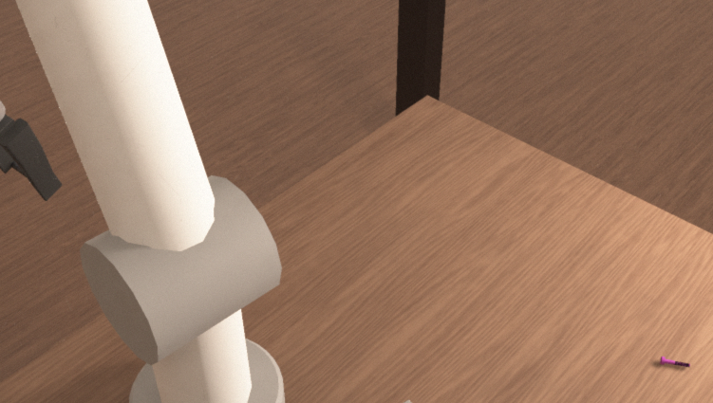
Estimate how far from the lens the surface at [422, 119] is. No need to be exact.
44 in.
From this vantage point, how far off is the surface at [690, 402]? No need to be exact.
31 in.
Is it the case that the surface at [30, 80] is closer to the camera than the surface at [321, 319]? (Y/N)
N.
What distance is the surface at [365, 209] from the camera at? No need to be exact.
39 in.
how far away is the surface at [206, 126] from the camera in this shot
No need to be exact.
101 in.
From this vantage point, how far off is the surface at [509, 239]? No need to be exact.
38 in.
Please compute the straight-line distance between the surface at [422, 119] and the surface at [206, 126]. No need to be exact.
61 in.
